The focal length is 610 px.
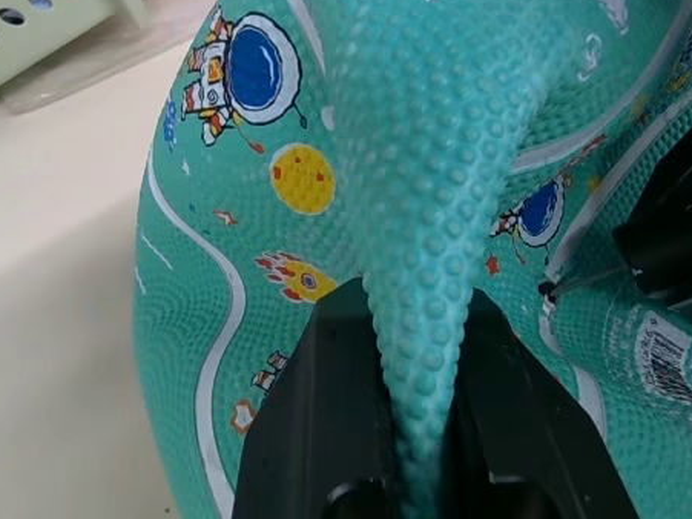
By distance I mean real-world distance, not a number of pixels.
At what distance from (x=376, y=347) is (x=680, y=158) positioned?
94mm

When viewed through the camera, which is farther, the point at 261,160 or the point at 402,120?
the point at 261,160

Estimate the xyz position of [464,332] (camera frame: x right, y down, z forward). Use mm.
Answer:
(13, 8, 68)

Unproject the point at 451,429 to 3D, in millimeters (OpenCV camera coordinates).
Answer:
(11, 17, 62)

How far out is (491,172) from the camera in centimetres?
6.6

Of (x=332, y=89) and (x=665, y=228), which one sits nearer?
(x=332, y=89)

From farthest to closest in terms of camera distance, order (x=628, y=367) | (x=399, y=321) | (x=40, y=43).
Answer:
(x=40, y=43)
(x=628, y=367)
(x=399, y=321)

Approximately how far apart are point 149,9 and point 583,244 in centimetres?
32.8

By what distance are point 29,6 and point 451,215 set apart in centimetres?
31.2

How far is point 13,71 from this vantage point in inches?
11.90

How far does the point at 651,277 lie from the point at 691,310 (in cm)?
1.6

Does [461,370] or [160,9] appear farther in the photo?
[160,9]

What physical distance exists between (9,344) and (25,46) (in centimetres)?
16.4

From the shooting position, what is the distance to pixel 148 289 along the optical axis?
147 millimetres

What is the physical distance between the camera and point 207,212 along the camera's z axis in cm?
12.8

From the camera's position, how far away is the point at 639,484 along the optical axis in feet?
0.371

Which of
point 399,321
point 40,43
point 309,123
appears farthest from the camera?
point 40,43

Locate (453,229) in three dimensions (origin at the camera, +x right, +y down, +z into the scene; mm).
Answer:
(11, -3, 64)

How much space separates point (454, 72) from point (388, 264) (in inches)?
0.91

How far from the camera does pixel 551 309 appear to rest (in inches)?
5.75

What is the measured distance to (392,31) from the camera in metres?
0.074

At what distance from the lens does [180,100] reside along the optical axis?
128mm

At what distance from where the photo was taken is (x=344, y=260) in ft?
0.368
